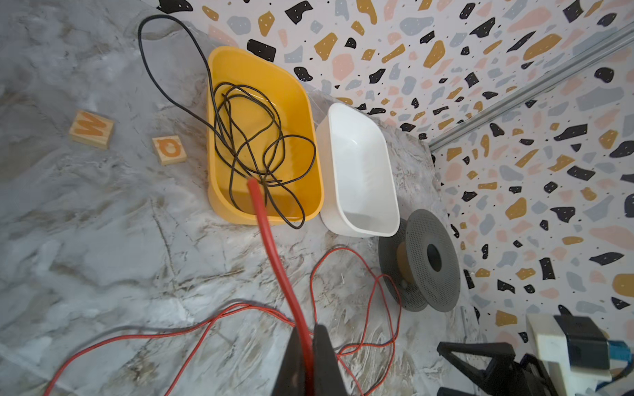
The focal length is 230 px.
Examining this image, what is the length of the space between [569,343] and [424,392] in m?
0.338

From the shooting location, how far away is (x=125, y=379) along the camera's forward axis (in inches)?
8.27

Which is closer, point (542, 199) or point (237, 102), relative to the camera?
point (237, 102)

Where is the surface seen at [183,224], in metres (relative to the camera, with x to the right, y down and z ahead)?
(-0.166, 0.031, 0.285)

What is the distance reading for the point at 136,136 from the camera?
286 mm

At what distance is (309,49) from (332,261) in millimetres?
395

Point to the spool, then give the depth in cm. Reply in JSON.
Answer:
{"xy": [416, 263], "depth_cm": 43.9}

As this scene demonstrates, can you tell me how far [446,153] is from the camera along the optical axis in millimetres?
837

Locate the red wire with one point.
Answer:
[272, 248]

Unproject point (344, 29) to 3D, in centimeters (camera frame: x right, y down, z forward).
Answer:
(5.2, -29.9, 45.8)

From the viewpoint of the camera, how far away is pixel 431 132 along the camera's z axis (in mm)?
815

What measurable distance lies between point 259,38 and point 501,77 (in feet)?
2.013

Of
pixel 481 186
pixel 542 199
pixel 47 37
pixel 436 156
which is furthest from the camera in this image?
pixel 436 156

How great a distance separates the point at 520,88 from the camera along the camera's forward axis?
672mm

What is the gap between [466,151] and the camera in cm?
79.2

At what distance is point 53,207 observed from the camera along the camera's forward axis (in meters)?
0.221

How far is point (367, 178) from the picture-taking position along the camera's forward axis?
52.6 centimetres

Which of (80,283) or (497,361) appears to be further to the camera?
(497,361)

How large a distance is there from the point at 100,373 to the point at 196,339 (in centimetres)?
8.1
